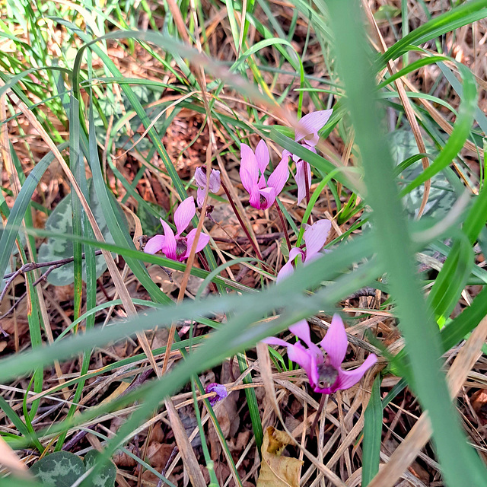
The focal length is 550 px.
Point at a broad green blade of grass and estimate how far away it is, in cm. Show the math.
Position in the image: (372, 434)
Edges: (365, 486), (378, 374)
Apparent size = √((378 - 365)² + (486 - 374)²) = 113 px
Real size ≈ 3.9 cm
Depth = focal length · real size / apparent size = 550 · 3.9 / 113 = 19.0 cm
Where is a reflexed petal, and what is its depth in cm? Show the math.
Position in the image: (335, 342)
Edges: (335, 313), (335, 368)
Apparent size = 368 - 313 = 55 px
Real size ≈ 1.8 cm
Depth = focal length · real size / apparent size = 550 · 1.8 / 55 = 18.0 cm
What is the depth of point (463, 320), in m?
0.171
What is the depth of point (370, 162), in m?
0.117
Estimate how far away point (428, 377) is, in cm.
12.2
